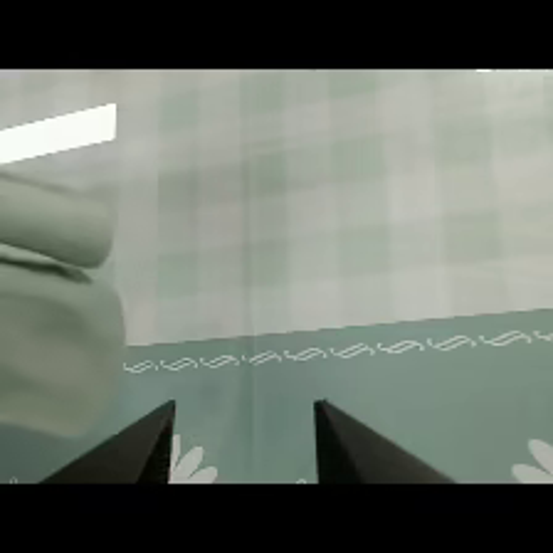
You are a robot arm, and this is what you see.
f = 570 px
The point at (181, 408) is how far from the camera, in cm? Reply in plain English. The point at (181, 408) has a depth from the camera of 45.5 cm.
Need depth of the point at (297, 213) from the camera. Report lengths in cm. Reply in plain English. The camera sees the point at (297, 213) at a depth of 46.6 cm.
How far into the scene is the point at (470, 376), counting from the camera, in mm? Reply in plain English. Along the camera's viewing axis, the point at (470, 376) is 395 mm out.
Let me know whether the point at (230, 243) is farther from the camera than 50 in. No.
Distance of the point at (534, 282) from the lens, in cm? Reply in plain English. The camera is separated from the point at (534, 282) by 39.8 cm.
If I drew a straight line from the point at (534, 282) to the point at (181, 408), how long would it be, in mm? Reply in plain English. The point at (534, 282) and the point at (181, 408) sit about 278 mm from each other.
